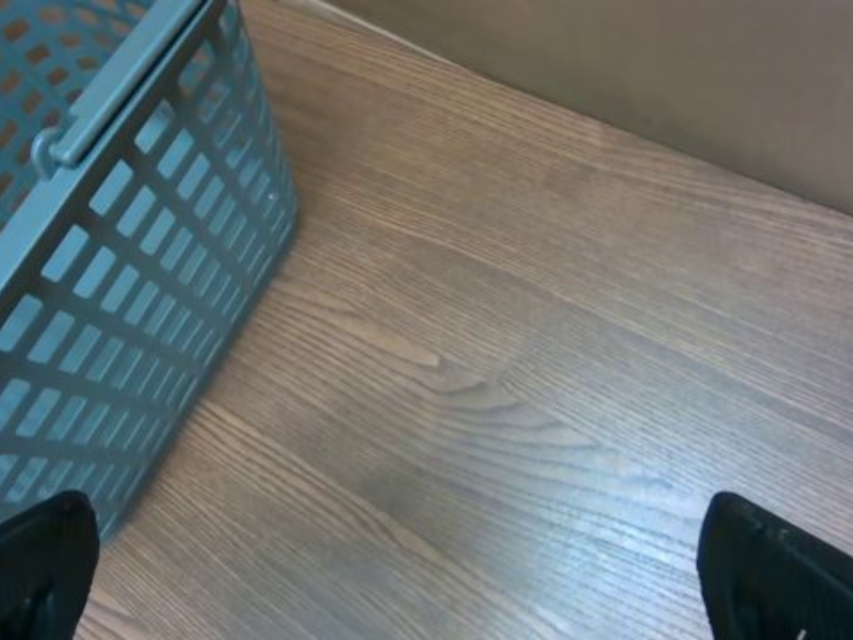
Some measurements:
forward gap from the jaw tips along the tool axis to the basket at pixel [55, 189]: 6.0 inches
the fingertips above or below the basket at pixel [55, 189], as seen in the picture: below
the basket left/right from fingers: left 5.1 inches
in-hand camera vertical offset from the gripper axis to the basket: up 0.8 inches
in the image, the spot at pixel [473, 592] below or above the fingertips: below
